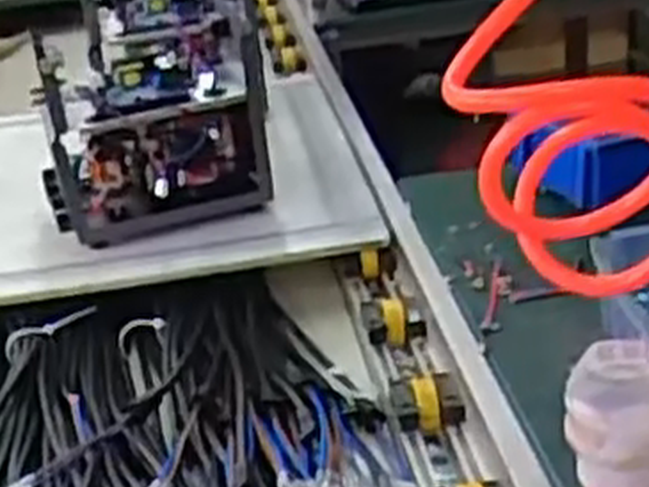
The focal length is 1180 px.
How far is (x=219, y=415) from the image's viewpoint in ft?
3.08

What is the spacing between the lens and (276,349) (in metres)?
1.10

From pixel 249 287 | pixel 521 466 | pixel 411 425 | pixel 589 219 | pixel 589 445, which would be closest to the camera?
pixel 589 219

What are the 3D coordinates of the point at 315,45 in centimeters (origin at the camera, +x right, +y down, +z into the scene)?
(-1.4, -30.2, 184.2)

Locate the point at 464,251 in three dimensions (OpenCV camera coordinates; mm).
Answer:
(128, 8, 1087)

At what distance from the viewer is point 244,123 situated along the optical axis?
118.8cm

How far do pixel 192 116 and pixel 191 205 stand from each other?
10.1cm

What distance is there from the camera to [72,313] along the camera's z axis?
1098 millimetres

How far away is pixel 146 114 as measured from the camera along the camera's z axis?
113.0cm

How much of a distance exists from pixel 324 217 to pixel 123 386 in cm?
25.9

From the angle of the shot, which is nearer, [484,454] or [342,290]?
[484,454]

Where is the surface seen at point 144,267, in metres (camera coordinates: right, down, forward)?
(-0.173, 0.023, 1.133)

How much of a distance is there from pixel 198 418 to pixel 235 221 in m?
0.30

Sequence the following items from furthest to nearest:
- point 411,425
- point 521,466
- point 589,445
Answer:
1. point 411,425
2. point 521,466
3. point 589,445

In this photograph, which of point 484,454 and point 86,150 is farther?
point 86,150

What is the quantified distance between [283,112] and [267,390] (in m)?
0.57

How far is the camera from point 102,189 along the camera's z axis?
3.837 ft

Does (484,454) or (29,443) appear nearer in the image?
(484,454)

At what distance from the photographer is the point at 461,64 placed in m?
0.48

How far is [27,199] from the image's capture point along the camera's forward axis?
4.200 feet

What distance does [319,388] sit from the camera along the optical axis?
37.38 inches

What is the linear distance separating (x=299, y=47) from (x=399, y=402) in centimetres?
101.9

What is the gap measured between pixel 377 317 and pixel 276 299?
131 mm
